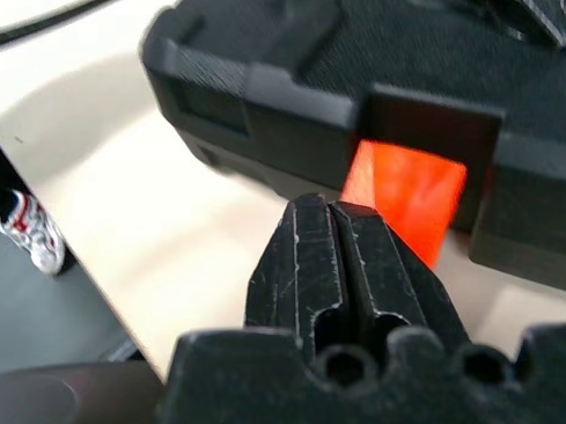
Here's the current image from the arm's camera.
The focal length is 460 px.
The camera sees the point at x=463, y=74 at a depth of 0.120 meters.
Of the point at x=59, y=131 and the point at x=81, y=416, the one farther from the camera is the point at x=81, y=416.
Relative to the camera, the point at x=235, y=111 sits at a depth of 0.151 meters.
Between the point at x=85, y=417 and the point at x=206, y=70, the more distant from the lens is the point at x=85, y=417.
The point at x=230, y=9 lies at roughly 0.163 meters from the camera.
